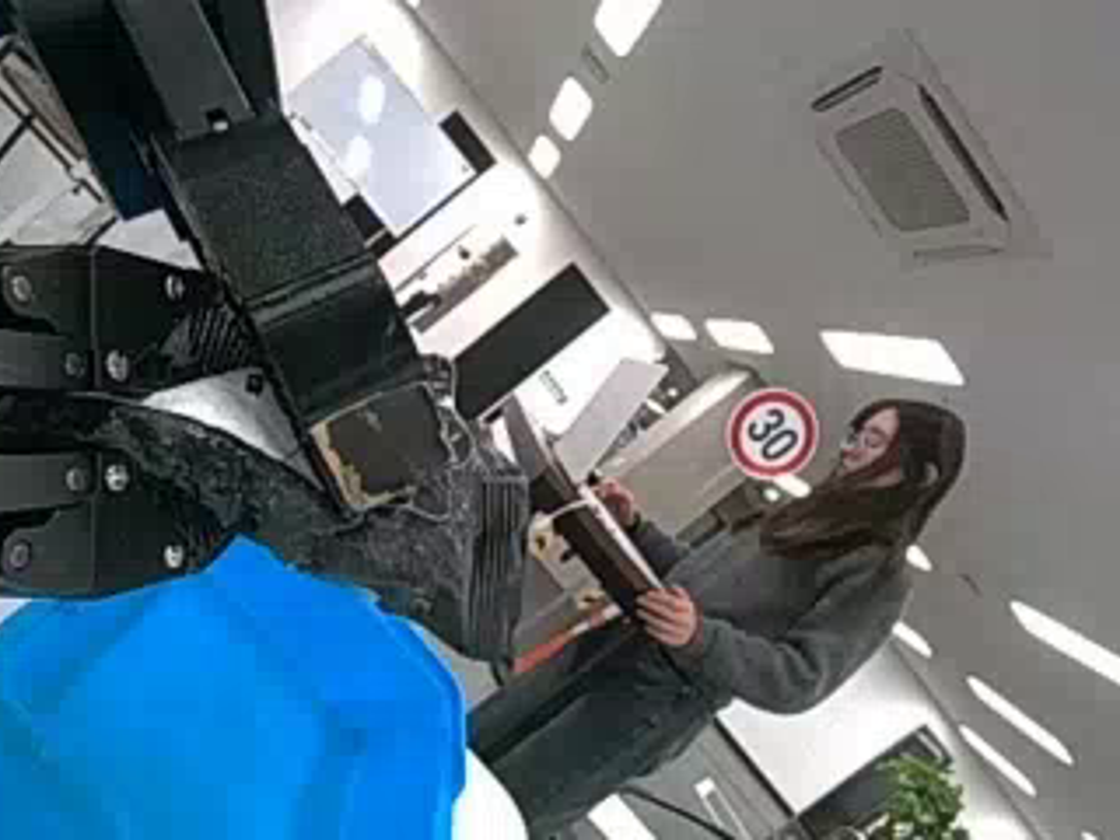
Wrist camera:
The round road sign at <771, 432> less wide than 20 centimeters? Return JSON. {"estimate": false}
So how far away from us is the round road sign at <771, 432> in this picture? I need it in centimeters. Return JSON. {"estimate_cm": 382.8}
